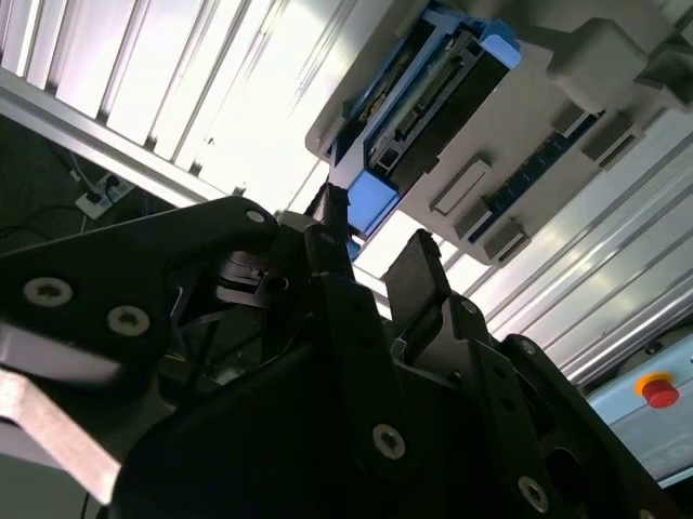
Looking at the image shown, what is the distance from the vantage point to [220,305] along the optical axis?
108 millimetres

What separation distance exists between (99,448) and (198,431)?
0.01 m

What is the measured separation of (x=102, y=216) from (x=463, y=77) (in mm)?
1381

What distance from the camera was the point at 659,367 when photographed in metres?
0.42

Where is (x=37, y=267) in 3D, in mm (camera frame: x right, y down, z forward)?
(-50, 2, 69)

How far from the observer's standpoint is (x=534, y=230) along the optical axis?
1.257 feet

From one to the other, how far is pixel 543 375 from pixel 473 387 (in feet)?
0.10

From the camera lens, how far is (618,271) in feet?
1.34

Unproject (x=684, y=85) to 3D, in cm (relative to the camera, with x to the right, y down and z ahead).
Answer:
(22.8, -11.4, 28.4)

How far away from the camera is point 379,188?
195 mm

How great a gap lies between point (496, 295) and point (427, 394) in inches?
14.44

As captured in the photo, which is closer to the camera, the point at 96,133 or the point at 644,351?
the point at 96,133

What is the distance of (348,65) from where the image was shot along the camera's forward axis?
0.32 metres

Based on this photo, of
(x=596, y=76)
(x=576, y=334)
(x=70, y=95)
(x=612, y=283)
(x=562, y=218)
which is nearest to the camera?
(x=596, y=76)

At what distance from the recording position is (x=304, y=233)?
0.12m

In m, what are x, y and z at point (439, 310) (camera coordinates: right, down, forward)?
(0.028, 0.016, 0.128)

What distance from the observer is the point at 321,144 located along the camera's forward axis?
1.034 ft

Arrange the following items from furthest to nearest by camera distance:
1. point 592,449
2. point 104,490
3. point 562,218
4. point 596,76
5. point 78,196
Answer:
point 78,196 → point 562,218 → point 596,76 → point 592,449 → point 104,490

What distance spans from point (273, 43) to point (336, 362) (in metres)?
0.29

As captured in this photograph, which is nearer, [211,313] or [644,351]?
[211,313]

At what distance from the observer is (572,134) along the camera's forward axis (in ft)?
1.02

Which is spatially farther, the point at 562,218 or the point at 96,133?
the point at 562,218

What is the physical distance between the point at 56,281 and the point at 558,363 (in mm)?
513
